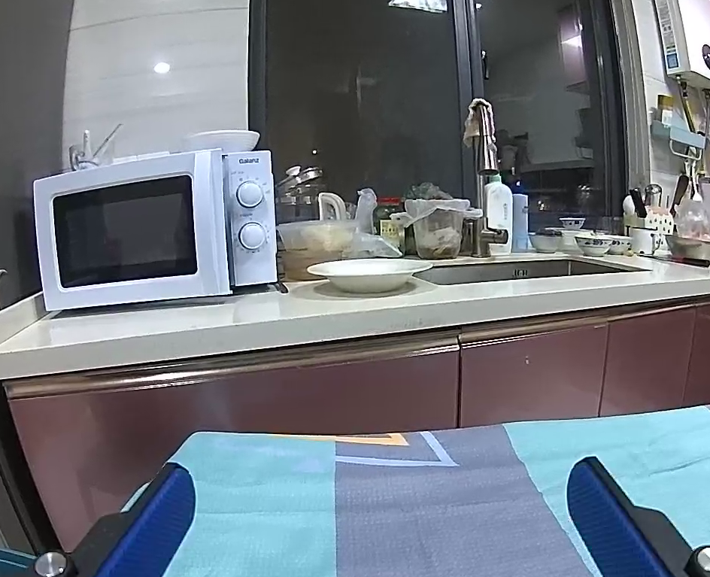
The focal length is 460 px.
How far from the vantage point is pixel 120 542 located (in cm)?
7.2

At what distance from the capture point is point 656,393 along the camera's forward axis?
0.879 metres

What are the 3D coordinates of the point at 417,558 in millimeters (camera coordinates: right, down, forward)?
(40, 181, 271)

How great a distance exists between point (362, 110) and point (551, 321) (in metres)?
0.865

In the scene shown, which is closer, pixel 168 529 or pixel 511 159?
pixel 168 529

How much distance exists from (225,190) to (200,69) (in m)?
0.503

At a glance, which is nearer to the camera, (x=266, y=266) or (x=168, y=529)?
(x=168, y=529)

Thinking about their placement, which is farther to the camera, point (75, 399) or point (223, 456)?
point (75, 399)

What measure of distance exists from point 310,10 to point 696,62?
1.486 meters

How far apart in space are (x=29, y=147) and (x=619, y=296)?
1220mm

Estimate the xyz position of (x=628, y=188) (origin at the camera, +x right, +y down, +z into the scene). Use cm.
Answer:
(108.2, -42.8, 159.7)

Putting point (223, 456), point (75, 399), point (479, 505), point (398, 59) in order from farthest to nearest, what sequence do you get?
point (398, 59), point (75, 399), point (223, 456), point (479, 505)

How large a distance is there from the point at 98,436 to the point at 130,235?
1.101 feet

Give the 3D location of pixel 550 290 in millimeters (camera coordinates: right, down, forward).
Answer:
(338, -2, 754)

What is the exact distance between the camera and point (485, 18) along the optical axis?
1375 mm

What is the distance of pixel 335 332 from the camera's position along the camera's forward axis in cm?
64.6

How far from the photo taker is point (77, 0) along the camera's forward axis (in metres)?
0.901

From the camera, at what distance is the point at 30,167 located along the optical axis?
2.482ft

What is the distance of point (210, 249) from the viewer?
0.721 m

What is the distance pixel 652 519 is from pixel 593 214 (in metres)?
1.824

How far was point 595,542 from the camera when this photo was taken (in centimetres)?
8.5

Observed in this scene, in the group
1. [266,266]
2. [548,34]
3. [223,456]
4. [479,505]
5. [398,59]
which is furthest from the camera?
[548,34]

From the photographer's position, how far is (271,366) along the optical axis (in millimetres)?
625
